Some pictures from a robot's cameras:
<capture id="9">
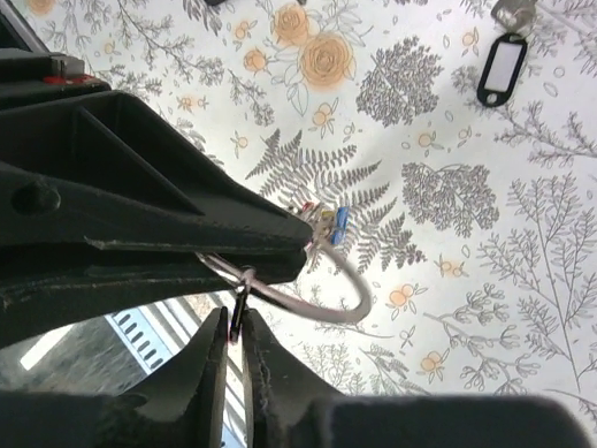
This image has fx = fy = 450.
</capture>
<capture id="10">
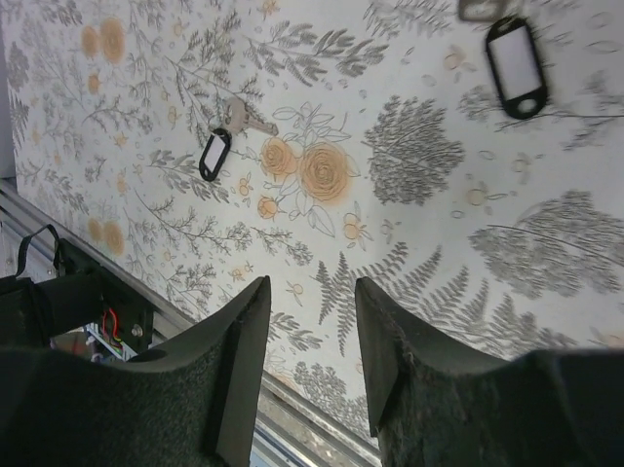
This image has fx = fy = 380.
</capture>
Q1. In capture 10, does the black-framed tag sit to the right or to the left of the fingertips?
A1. Left

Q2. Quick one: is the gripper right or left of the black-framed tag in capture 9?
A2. Left

